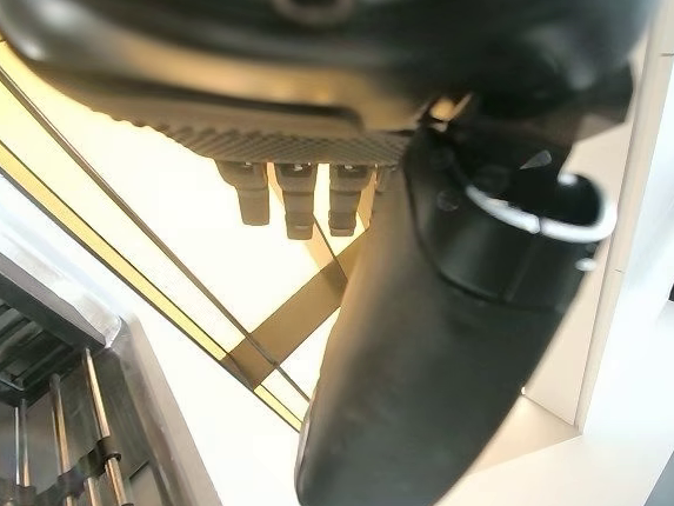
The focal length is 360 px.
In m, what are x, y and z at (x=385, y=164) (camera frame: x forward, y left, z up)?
(0.082, -0.011, 0.020)

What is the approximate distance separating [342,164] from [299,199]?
0.041 m

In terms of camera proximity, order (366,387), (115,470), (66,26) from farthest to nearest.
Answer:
1. (115,470)
2. (366,387)
3. (66,26)

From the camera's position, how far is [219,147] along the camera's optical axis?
0.082 metres

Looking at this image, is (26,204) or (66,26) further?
(26,204)

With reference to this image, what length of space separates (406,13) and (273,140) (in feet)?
0.119

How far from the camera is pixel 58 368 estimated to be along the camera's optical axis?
309 mm

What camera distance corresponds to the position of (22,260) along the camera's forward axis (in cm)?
30.9

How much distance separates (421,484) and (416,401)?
3.0cm

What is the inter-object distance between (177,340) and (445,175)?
0.484 metres

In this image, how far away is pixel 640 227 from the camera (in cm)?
53.1

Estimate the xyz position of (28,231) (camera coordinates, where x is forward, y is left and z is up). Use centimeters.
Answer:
(32.4, 27.3, 1.9)

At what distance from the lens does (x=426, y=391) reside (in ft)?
0.211

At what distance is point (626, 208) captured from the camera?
0.515 m

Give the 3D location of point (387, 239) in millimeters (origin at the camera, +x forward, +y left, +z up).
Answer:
(60, -9, 2)

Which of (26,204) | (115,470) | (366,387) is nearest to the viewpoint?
(366,387)

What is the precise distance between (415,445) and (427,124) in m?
0.063

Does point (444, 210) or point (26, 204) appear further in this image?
point (26, 204)

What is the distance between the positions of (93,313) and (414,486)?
1.219 feet

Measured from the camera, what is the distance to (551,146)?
59 mm

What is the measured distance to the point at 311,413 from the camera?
9.0 centimetres

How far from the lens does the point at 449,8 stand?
0.162ft
